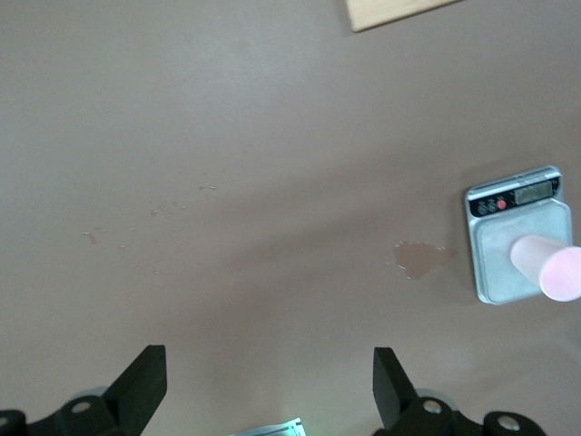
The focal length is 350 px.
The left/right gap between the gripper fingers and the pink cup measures 13 in right.
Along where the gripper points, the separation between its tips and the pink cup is 11 in.
